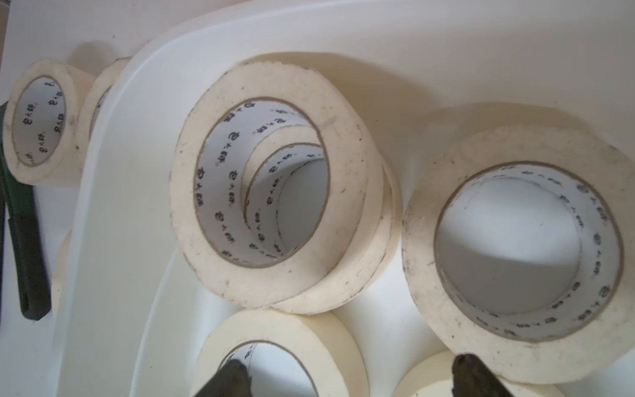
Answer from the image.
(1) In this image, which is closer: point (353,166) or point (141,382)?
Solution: point (353,166)
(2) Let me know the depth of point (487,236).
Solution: 16.3 cm
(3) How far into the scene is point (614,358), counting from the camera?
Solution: 11.3 cm
